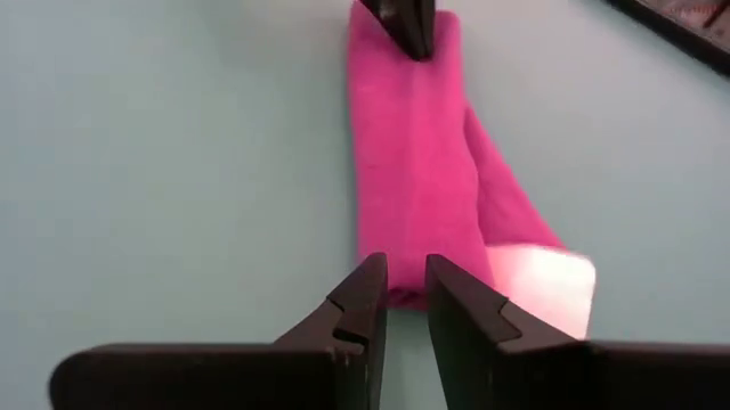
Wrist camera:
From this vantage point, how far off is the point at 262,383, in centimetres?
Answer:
3.5 cm
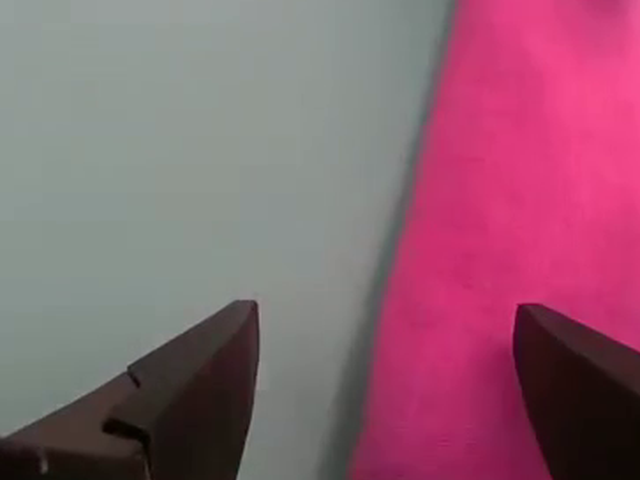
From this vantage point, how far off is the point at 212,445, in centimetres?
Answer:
7.8 cm
